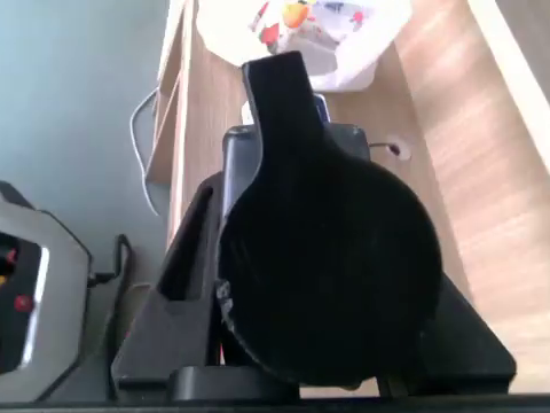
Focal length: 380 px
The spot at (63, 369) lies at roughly 74.1 cm from the camera.
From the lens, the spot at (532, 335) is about 43.5 cm away.
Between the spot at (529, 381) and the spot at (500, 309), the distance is 8.1 cm.
